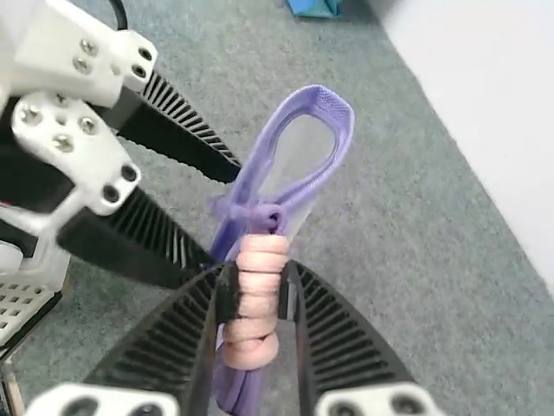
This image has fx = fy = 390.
### Depth-wise, the pouch at (334,108) or pixel (280,267): which comes first?
pixel (280,267)

### distance camera pixel (508,381)
42.1 cm

### Find the depth of pixel (523,31).
44.1 cm

### Tell me which of pixel (257,367) and pixel (350,248) sits nearer to the lens.
pixel (257,367)

### What's the depth of pixel (381,250) in this frame?
43.4 cm

### Depth reading at pixel (145,343)?
9.1 cm

